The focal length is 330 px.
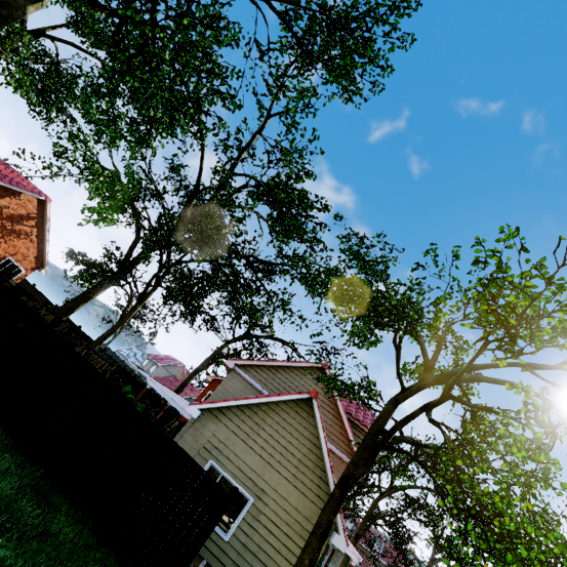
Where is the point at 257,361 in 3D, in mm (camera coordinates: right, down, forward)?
(-1412, 4321, 18552)

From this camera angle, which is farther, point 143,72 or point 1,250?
point 1,250

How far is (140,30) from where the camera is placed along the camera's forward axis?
579cm

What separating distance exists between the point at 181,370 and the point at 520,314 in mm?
72980

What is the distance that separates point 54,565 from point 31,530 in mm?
834

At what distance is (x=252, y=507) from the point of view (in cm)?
1150

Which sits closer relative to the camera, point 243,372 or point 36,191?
point 243,372

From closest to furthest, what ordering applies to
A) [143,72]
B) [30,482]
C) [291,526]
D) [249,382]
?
[143,72], [30,482], [291,526], [249,382]

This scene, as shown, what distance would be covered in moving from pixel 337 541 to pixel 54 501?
8.47 metres

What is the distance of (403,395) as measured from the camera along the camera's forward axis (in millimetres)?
10680

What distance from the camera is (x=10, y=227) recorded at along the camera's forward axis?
21172 mm

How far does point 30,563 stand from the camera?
18.2 ft

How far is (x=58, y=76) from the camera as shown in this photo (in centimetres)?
3907

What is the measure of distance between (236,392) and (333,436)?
18.3 ft

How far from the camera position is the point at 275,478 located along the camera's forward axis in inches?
471

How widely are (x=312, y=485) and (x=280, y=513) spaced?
1.37 metres

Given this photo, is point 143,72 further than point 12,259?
No

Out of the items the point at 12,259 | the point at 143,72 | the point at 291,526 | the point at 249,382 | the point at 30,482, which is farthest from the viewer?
the point at 12,259

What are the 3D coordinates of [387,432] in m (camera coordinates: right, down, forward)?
(2.89, 4.12, 9.29)

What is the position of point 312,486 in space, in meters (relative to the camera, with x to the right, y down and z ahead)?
(1.03, 7.18, 11.97)

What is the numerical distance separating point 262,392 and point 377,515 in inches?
789

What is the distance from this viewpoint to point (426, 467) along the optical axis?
8.98 meters

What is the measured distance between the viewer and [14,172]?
71.6 feet
